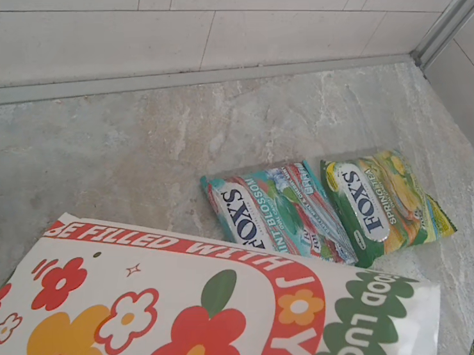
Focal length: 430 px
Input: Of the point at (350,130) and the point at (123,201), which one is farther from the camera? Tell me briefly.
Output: The point at (350,130) is the more distant one.
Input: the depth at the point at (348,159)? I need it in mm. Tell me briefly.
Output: The camera is 555 mm from the point at (348,159).
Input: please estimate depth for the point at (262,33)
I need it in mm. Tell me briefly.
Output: Somewhere near 611 mm.
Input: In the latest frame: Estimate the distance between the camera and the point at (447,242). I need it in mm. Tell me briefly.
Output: 564 mm, roughly.
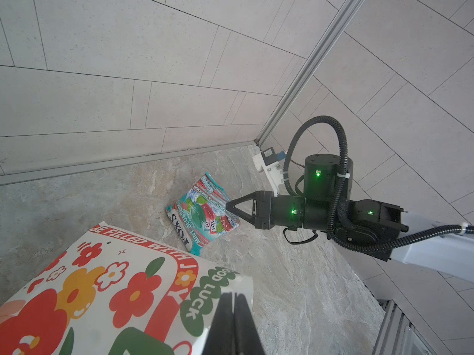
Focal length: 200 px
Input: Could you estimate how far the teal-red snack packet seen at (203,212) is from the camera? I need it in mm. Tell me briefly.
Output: Roughly 460 mm from the viewpoint.
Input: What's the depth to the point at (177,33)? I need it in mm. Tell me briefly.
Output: About 403 mm from the camera.
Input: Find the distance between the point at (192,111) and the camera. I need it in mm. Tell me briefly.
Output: It's about 572 mm away.
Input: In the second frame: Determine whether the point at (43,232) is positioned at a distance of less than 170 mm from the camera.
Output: no
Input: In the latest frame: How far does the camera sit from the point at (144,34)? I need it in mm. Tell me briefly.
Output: The point at (144,34) sits about 369 mm away.
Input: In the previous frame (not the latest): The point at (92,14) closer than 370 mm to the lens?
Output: no
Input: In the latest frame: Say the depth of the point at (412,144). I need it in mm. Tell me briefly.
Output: Close to 588 mm.
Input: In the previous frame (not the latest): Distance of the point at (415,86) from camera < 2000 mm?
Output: yes
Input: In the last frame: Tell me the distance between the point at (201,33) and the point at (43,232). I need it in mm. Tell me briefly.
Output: Best guess: 471 mm.
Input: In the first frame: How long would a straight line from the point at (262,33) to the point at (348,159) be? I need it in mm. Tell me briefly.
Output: Just about 207 mm.
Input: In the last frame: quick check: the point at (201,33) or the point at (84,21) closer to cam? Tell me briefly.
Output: The nearer one is the point at (84,21).
